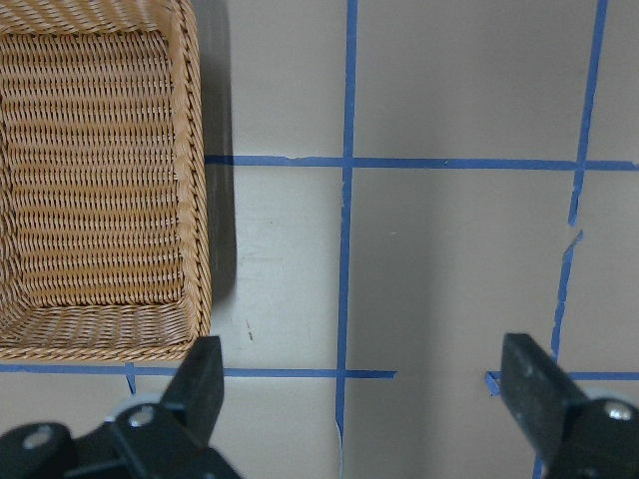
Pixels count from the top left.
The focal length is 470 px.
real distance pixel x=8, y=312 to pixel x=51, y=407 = 13.0 cm
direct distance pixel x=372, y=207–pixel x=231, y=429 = 30.1 cm
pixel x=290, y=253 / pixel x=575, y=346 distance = 33.2 cm
